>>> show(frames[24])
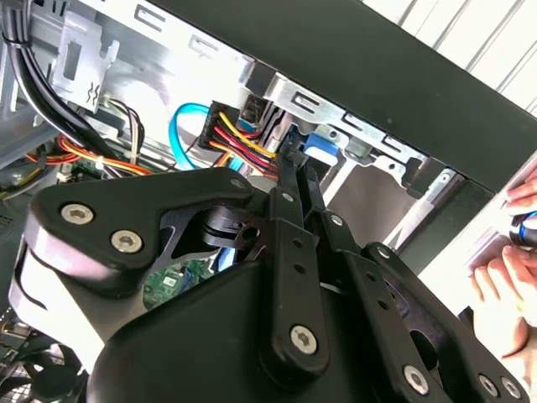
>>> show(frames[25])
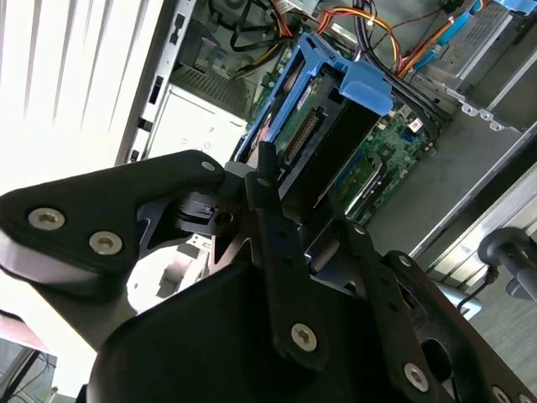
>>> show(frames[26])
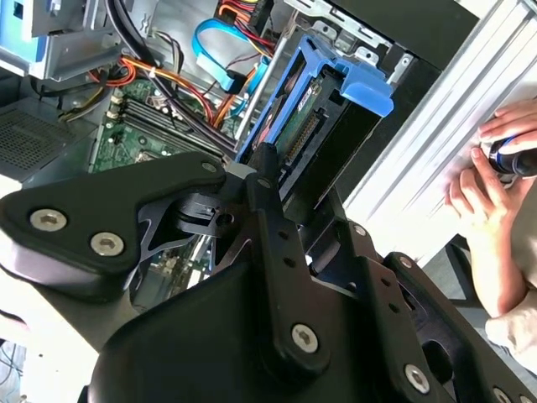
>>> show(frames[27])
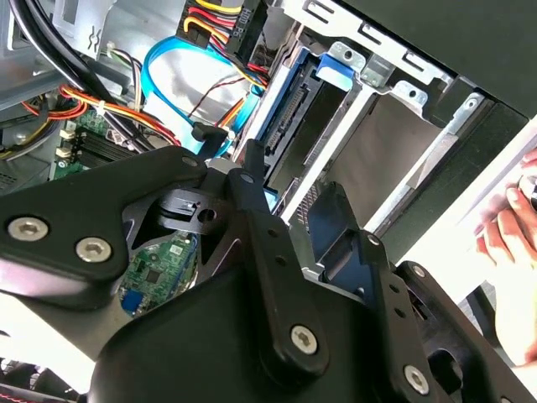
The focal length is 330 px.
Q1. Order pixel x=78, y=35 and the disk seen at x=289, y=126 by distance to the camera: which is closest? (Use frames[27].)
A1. The disk seen at x=289, y=126

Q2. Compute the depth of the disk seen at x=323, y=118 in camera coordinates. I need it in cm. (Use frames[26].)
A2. 12.4cm

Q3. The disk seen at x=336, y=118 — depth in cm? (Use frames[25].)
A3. 12.2cm

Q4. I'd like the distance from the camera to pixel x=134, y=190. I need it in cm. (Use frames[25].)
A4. 8.5cm

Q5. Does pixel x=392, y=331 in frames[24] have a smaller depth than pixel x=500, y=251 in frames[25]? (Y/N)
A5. Y

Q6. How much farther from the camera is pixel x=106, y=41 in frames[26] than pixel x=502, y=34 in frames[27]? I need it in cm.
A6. 19.2cm

